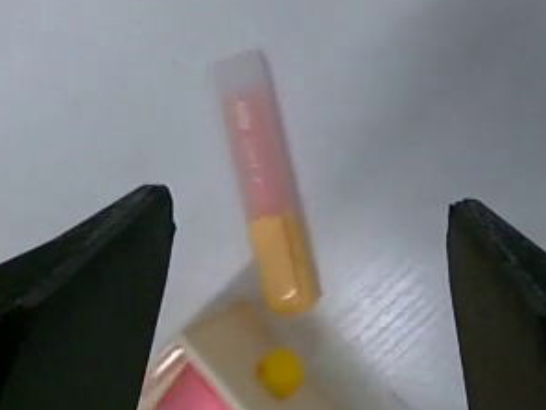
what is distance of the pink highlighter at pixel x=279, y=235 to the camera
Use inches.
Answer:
The pink highlighter at pixel x=279, y=235 sits about 12.7 inches away.
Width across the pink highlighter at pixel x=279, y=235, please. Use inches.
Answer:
1.0 inches or so.
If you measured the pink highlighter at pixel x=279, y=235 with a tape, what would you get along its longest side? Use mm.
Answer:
close to 120 millimeters
